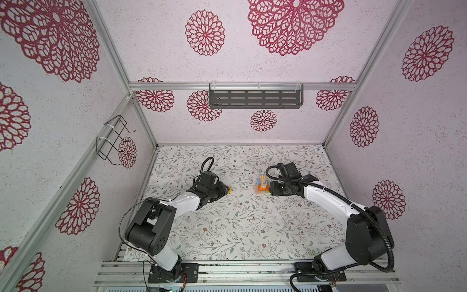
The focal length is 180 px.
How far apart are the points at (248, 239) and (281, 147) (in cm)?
66.0
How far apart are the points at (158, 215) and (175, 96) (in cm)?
72.6
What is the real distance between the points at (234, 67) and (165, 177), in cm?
71.1
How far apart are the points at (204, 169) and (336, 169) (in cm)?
84.7
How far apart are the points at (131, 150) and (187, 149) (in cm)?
33.0
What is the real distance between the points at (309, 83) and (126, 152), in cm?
103.8
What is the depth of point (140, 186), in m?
1.09
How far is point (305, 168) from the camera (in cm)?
112.0
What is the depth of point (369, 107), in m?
0.90
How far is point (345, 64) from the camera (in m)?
0.89
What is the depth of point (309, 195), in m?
0.61
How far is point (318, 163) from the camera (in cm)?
114.5
